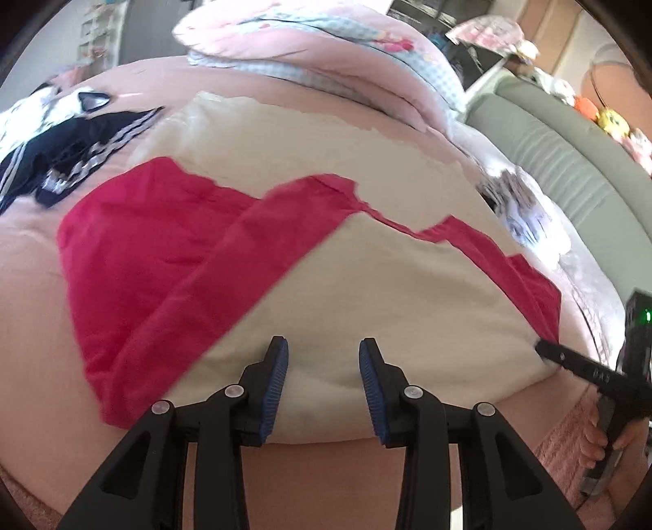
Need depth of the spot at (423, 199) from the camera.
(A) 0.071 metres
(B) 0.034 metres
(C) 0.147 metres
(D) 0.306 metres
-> (D) 0.306 metres
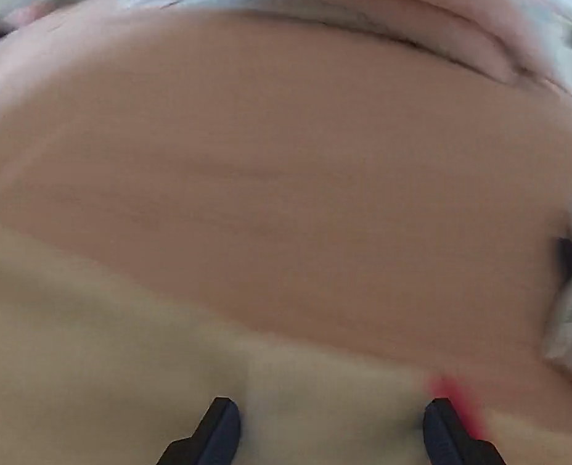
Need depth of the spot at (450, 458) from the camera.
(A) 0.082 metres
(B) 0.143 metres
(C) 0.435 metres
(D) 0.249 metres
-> (A) 0.082 metres
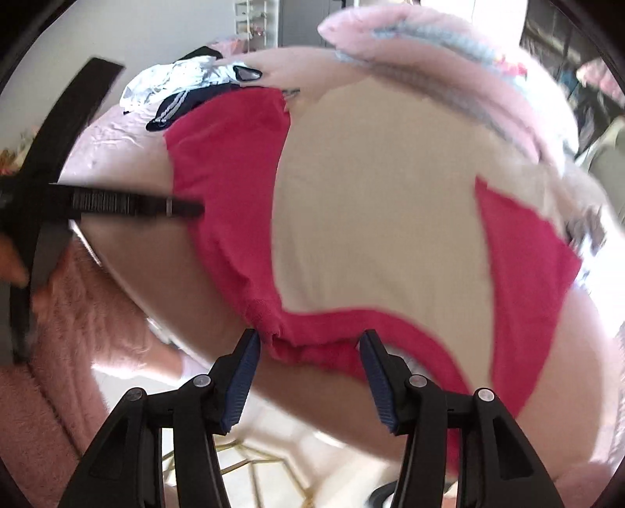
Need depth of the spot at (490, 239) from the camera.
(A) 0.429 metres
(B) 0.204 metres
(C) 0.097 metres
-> (B) 0.204 metres
